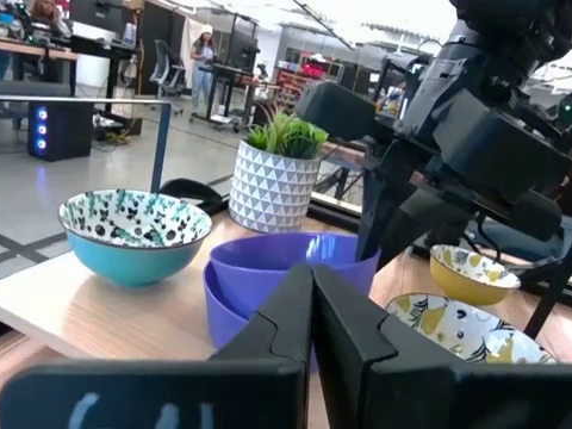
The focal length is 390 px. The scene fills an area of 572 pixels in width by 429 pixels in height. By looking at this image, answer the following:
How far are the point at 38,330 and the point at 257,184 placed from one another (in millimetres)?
375

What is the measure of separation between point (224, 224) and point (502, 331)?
1.340 ft

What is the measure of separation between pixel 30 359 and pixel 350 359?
29.6 centimetres

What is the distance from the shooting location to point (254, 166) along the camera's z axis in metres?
0.578

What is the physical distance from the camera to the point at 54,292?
0.285 metres

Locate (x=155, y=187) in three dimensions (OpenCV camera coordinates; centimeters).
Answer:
(-14.8, -3.0, 43.5)

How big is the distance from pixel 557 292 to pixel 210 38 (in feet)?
15.924

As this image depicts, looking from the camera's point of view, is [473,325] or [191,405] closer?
[191,405]

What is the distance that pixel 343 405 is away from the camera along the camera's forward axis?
0.073 metres

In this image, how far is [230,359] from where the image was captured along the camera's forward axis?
56 millimetres

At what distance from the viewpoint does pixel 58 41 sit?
11.417ft

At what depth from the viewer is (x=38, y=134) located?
121.68 inches

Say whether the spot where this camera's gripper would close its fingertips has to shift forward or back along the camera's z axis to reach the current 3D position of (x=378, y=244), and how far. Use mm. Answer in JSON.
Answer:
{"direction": "forward", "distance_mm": 169}

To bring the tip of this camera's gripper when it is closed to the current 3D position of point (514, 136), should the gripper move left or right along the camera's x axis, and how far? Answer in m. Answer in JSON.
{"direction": "right", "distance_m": 0.104}

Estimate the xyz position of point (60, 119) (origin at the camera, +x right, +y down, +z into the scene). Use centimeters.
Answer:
(-184.3, -77.3, 310.9)

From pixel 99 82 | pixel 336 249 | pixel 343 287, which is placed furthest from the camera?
pixel 99 82

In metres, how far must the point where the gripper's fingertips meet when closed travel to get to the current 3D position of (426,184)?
0.188

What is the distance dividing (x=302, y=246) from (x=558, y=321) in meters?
0.486

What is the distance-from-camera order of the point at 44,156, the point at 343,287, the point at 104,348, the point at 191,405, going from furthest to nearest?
the point at 44,156, the point at 104,348, the point at 343,287, the point at 191,405

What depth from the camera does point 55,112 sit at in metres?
3.061

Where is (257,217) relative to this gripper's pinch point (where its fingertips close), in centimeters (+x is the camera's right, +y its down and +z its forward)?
(-5.2, -1.5, 48.9)

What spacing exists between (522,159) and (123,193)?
0.315 meters

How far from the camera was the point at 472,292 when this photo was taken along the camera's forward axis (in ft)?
1.631

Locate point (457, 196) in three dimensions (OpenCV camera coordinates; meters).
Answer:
(0.114, -0.012, 0.258)

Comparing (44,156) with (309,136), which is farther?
(44,156)

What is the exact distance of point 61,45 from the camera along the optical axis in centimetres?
349.8

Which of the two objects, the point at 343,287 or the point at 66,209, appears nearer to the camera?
the point at 343,287
